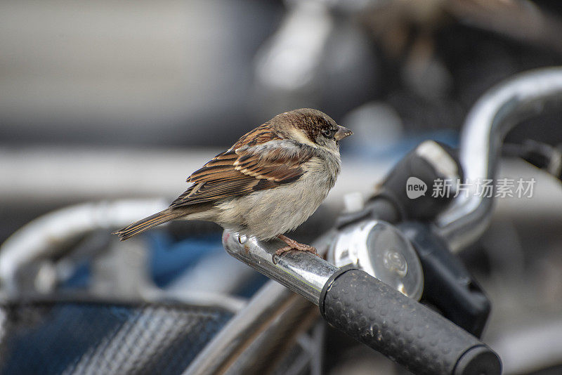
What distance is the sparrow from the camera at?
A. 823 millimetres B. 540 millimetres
B
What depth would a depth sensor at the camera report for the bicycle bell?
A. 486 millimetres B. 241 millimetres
A
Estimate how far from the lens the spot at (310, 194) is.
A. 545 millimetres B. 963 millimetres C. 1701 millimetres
A
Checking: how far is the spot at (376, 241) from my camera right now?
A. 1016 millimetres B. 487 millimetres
B
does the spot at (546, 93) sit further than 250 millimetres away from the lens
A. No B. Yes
B
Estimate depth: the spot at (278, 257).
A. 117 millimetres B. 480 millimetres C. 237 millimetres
B
